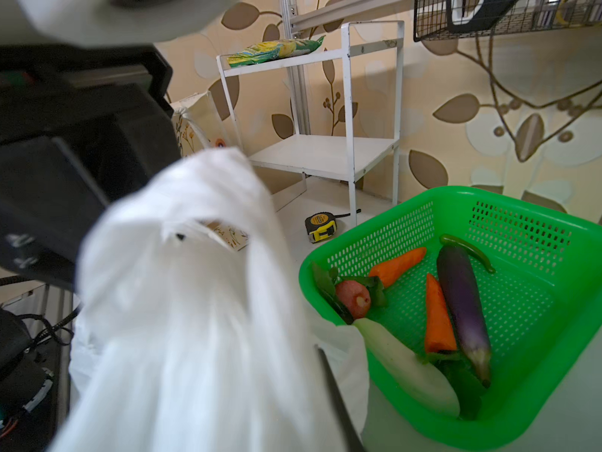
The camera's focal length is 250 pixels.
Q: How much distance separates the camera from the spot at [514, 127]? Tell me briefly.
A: It's about 438 millimetres away.
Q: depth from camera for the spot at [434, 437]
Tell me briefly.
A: Its depth is about 195 millimetres.
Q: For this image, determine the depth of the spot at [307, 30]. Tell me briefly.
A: Somewhere near 686 millimetres.
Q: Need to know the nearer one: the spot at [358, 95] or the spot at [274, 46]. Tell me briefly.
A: The spot at [274, 46] is closer.
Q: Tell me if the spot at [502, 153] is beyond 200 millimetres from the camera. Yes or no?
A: yes
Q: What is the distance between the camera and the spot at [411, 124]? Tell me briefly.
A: Somewhere near 578 millimetres.
